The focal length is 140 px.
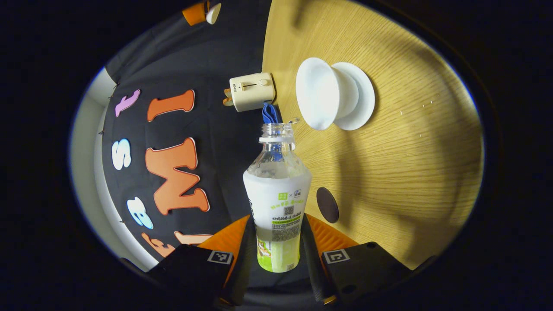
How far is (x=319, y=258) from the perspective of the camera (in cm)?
6.2

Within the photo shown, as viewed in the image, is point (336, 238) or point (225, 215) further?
point (225, 215)

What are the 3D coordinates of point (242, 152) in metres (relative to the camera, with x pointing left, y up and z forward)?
(0.141, 0.028, 0.568)

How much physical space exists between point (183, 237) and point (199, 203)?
272mm

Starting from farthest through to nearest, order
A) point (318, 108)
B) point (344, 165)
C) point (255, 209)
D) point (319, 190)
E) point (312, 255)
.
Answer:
point (319, 190) > point (344, 165) > point (318, 108) > point (255, 209) > point (312, 255)

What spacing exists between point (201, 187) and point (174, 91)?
57.6 cm

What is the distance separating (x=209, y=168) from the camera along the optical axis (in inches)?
20.61

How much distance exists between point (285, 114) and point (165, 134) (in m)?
0.57

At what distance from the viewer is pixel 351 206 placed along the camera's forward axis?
0.621 ft

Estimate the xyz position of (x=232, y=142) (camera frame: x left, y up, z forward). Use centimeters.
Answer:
(18.7, 7.7, 56.6)

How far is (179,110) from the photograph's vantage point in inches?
20.83

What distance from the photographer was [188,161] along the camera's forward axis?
0.50 m

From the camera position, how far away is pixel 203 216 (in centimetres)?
48.3

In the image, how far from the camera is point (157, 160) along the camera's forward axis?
0.47m

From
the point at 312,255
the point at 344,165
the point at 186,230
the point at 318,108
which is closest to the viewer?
the point at 312,255

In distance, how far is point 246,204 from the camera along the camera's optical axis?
20.99 inches

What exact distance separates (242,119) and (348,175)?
0.54 m

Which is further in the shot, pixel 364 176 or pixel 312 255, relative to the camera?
pixel 364 176

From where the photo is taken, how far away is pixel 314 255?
68 millimetres

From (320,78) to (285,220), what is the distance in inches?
6.09

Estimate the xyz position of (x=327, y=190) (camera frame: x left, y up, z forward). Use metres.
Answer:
(-0.107, -0.077, 0.267)

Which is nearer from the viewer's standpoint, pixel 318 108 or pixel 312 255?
pixel 312 255

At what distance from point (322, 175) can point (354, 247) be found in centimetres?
22.3
